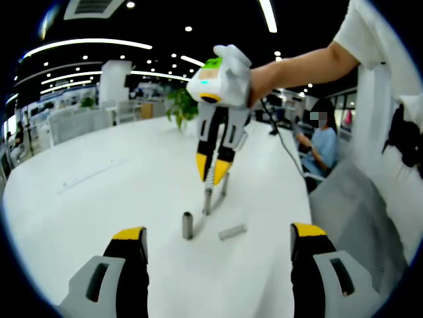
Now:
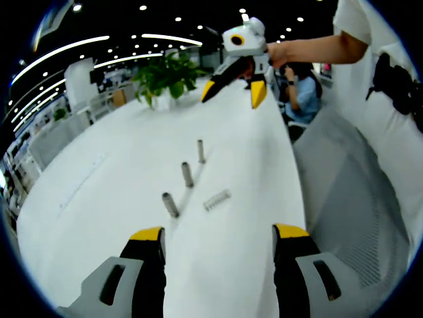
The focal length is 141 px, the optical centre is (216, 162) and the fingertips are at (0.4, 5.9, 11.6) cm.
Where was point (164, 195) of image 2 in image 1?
[185, 214]
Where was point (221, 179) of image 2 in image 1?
[239, 214]
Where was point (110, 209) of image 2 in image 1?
[118, 210]
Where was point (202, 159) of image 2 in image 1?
[223, 192]
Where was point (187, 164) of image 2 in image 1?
[210, 191]
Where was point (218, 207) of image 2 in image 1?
[233, 239]
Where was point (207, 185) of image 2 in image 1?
[224, 217]
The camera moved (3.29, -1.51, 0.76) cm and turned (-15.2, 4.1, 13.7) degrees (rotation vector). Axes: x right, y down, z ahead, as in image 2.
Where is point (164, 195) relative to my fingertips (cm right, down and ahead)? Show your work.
Match in image 1: (185, 214)
Lens distortion: too large to triangulate
Estimated depth ≈ 19.2 cm
Right of the camera ≈ -7.6 cm
Down from the camera ≈ 4.9 cm
Offset = (right, down, depth) − fingertips = (-7.6, 4.9, 19.2) − (0.4, 5.9, 11.6) = (-8.0, -1.0, 7.6) cm
Between the fingers? no
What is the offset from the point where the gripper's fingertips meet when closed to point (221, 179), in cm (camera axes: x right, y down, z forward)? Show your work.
Match in image 1: (239, 214)
Lens distortion: too large to triangulate
Estimated depth ≈ 28.8 cm
Right of the camera ≈ 1.1 cm
Down from the camera ≈ 3.7 cm
Offset = (right, down, depth) − fingertips = (1.1, 3.7, 28.8) − (0.4, 5.9, 11.6) = (0.7, -2.2, 17.2) cm
Between the fingers? no
